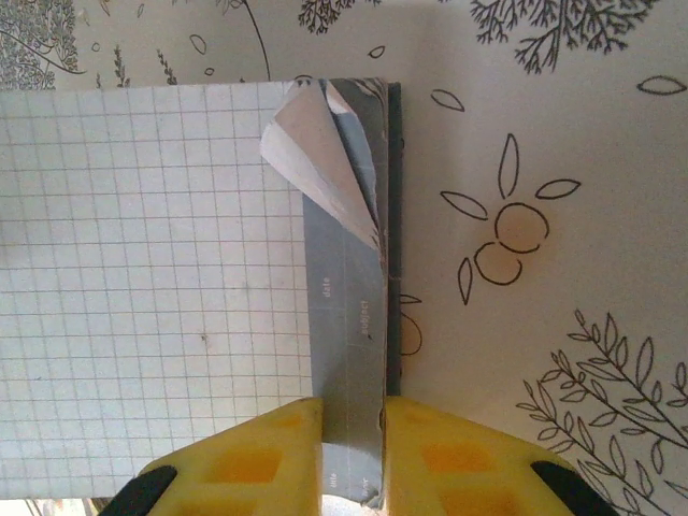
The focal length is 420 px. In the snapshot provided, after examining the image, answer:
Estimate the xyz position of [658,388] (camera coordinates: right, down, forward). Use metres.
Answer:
(0.050, 0.021, 0.067)

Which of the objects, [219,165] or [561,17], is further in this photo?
[219,165]

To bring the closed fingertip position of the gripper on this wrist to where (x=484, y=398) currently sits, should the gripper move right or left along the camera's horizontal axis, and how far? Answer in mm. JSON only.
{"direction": "right", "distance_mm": 27}

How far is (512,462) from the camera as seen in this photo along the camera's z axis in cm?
6.3

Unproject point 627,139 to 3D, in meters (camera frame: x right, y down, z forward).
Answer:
(0.043, -0.018, 0.063)

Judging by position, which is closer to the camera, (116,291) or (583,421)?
(583,421)

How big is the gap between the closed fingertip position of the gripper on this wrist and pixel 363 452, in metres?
0.008

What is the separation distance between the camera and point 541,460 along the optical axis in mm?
63

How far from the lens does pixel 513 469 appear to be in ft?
0.20

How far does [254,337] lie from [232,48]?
0.08 meters

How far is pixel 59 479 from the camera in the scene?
10.1 centimetres

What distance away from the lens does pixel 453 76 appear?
0.08 metres

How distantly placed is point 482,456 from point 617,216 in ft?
0.15

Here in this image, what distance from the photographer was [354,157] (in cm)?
7.9

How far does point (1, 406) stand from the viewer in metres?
0.10

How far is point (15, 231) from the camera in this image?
0.09 meters

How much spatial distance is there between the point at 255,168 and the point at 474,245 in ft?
0.15

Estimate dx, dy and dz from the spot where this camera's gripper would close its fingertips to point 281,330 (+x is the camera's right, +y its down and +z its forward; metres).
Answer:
(-0.016, -0.019, 0.000)

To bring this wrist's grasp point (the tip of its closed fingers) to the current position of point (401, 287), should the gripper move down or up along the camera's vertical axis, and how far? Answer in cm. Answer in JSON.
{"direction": "up", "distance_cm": 2.9}

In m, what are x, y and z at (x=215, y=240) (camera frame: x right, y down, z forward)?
(-0.029, -0.004, 0.092)

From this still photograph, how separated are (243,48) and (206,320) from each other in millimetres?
71

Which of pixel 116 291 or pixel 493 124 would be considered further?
pixel 116 291

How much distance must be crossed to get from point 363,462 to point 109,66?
0.16m

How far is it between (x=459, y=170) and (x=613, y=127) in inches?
1.02

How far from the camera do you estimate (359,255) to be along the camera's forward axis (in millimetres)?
83
